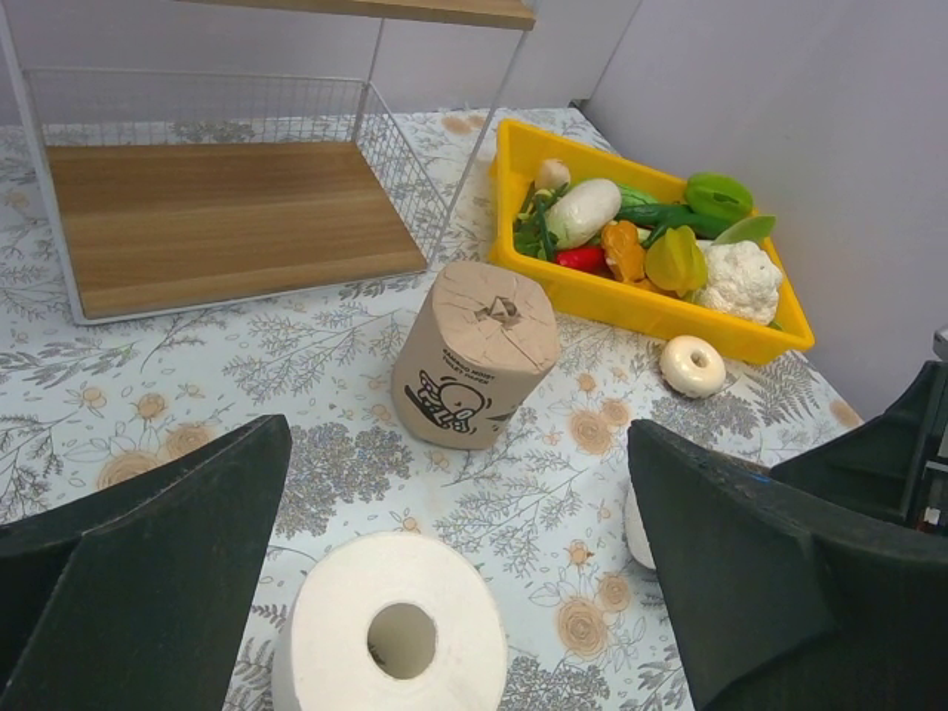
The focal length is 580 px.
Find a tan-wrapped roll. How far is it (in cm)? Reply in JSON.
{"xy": [482, 347], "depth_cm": 39.4}
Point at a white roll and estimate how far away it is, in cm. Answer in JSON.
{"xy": [393, 628], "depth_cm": 29.2}
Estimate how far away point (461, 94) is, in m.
0.78
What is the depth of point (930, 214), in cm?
61.7
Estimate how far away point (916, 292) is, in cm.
64.5
